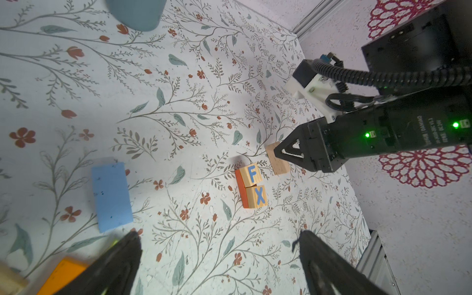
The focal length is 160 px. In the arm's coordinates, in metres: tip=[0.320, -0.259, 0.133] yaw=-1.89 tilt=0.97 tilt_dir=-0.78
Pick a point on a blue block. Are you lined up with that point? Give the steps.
Blue block: at (110, 195)
Where the gripper would land, going straight down: (159, 228)
Offset right in the picture ~ -0.055 m
Offset up in the picture ~ 0.030 m
Picture right, in the arm's axes = (cos(yaw), sin(yaw)) = (cos(-1.89), sin(-1.89)) = (-0.314, -0.949)
Picture up, in the arm's axes = (-sin(yaw), cos(yaw)) = (0.949, -0.314)
Move = offset right * picture right + offset up * picture up = -0.055 * (-0.314, -0.949) + 0.030 * (0.949, -0.314) = (0.046, 0.043) m
Goal = tip + move = (0.320, -0.259) + (0.046, 0.043) = (0.366, -0.216) m
Distance to move = sqrt(0.046**2 + 0.043**2) = 0.063 m
Lined up (within 0.02 m)? 0.063 >= 0.02, so no
